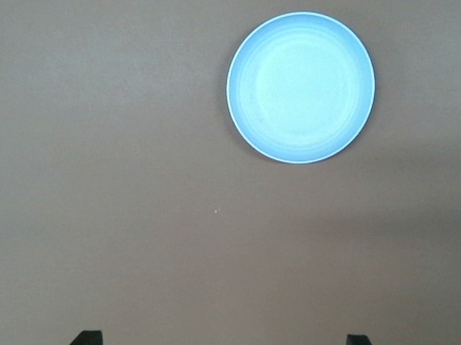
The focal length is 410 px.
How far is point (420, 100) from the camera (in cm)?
57.4
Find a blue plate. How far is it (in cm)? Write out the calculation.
Location: (301, 86)
Edge pixels: (301, 12), (301, 164)
Span in the image = 164 - 12 = 152 px
True span ≈ 20.1 cm
Depth = focal length * true span / span in the image = 410 * 20.1 / 152 = 54.2 cm
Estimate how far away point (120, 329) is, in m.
0.69
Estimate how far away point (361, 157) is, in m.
0.60
